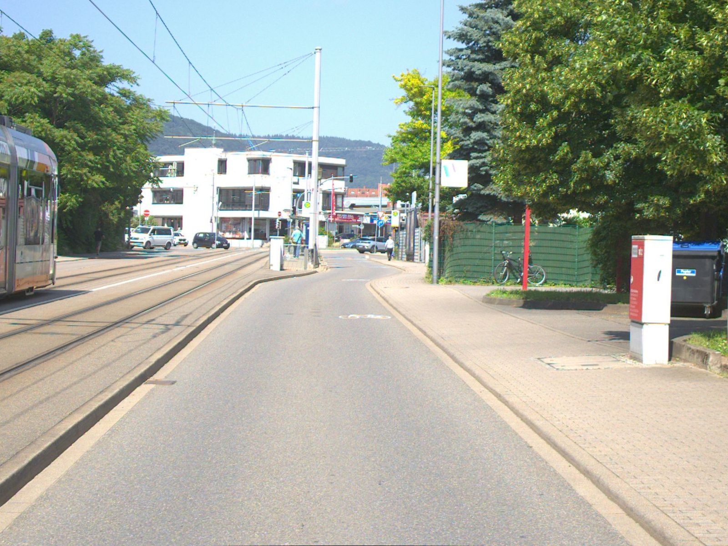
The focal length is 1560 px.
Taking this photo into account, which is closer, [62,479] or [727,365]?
[62,479]

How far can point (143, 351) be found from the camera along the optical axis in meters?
18.4

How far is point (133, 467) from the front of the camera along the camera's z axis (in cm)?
1032

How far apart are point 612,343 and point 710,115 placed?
13.5ft

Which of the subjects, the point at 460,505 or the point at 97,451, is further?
the point at 97,451

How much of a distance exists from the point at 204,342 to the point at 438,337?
369cm

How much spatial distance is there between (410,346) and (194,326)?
3.68 m

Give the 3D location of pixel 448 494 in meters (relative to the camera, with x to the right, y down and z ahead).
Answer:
(0.51, 1.34, 9.49)

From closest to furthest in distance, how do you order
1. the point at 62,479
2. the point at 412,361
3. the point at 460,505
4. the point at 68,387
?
the point at 460,505 → the point at 62,479 → the point at 68,387 → the point at 412,361

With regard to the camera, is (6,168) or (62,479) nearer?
(62,479)

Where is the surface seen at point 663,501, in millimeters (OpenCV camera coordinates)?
(1726, 1309, 9020)

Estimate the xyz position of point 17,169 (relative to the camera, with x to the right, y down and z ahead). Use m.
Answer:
(-6.05, -1.80, 27.12)

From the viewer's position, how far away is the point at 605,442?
11509mm

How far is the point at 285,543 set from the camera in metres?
7.88

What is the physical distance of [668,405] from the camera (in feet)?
46.0

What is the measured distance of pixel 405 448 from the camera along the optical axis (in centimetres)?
1140

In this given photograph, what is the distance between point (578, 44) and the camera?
3034cm

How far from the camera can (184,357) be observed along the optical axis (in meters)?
19.4

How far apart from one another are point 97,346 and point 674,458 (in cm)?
960

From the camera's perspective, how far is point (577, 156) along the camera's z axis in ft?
96.3

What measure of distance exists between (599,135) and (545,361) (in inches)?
468

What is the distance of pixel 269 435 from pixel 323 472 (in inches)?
74.6

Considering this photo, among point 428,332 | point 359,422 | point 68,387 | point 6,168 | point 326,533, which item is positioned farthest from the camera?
point 6,168
